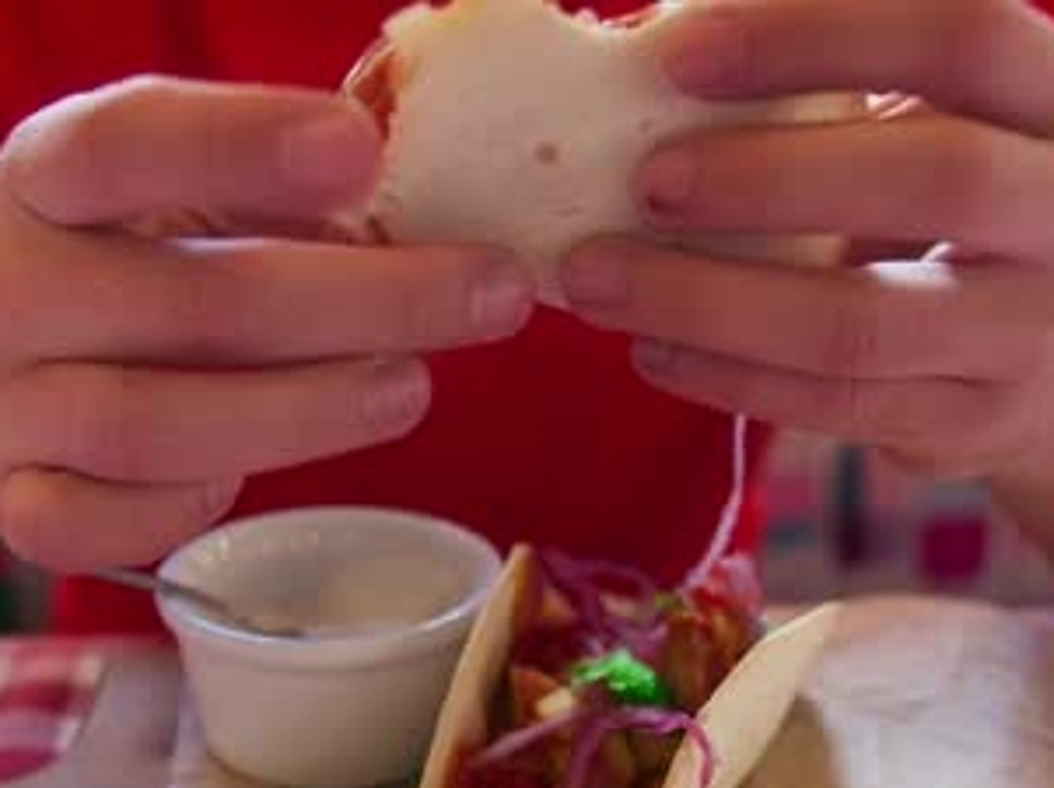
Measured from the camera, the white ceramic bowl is 77.7 centimeters away.
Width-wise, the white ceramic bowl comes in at 9.3 centimeters.
